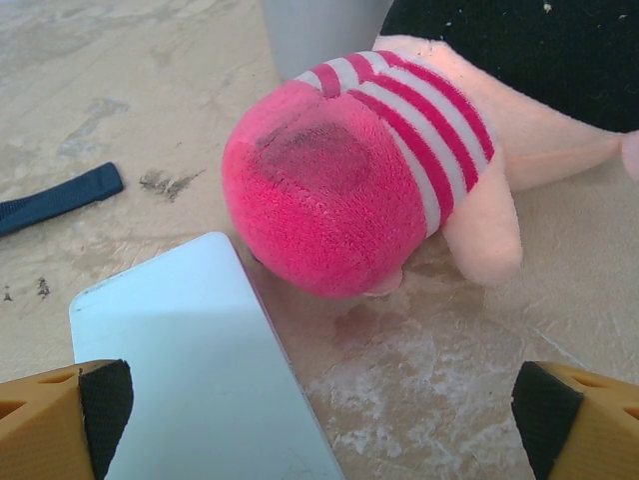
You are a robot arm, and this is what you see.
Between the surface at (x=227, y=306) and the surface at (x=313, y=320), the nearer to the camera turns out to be the surface at (x=227, y=306).
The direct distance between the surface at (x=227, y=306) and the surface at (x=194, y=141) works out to 0.129 m.
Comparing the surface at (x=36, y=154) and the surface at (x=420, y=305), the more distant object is the surface at (x=36, y=154).
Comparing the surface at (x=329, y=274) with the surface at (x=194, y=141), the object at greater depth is the surface at (x=194, y=141).
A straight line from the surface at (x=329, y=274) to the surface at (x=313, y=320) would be 0.039 m long.
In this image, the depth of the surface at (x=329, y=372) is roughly 0.143 m.
